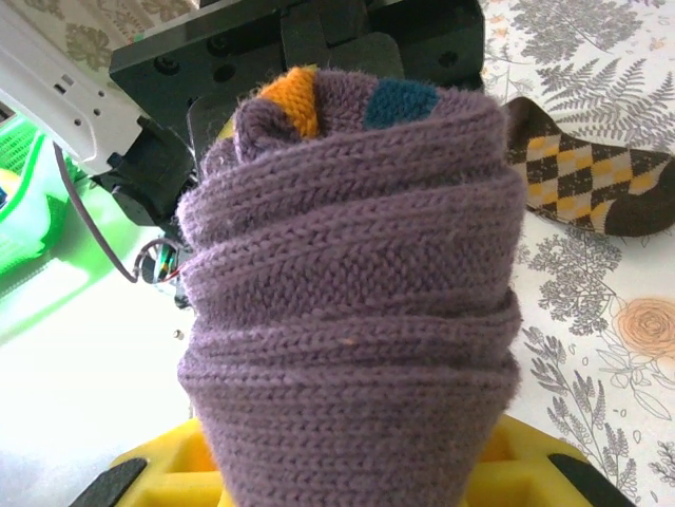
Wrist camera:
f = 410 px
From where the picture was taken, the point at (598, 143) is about 34.4cm away.
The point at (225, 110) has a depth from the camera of 10.6cm.
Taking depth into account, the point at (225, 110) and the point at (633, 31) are 45.9cm apart.
